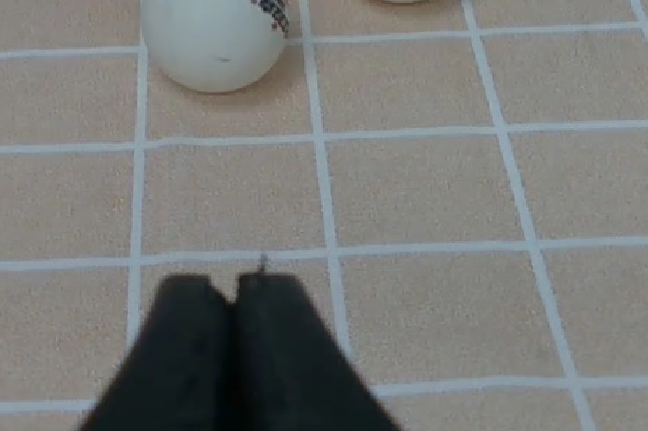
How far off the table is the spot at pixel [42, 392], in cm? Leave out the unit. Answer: 0.0
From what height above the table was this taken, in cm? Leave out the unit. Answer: 23.5
